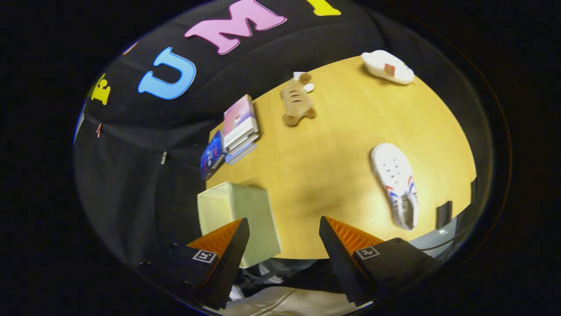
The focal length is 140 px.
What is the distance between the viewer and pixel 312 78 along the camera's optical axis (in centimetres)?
51.1

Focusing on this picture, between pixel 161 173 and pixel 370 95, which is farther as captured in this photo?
pixel 161 173

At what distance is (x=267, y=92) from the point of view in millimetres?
672

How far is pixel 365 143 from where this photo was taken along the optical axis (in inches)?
13.64

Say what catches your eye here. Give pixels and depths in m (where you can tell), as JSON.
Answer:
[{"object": "dark blue book", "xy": [212, 154], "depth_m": 0.647}, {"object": "wooden table", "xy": [333, 175], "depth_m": 0.379}, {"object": "brown plush toy", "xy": [297, 102], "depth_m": 0.441}, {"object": "pale green storage box", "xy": [239, 215]}]

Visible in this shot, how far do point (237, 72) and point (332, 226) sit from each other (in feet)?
2.559

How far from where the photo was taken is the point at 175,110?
0.669 meters

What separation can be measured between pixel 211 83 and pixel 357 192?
842mm

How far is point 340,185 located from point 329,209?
0.078 metres

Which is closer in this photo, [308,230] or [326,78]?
[308,230]

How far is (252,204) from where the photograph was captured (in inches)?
14.94

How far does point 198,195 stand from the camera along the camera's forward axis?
1.387 ft

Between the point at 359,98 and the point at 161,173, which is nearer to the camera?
the point at 359,98

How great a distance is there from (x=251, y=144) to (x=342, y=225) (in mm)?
498

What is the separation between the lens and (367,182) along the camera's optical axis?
0.321 m

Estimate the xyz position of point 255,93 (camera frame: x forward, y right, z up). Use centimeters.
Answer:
(71.5, -16.3, 45.7)

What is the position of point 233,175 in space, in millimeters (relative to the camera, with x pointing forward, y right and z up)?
(610, -227, -59)

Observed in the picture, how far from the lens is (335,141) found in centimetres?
40.0
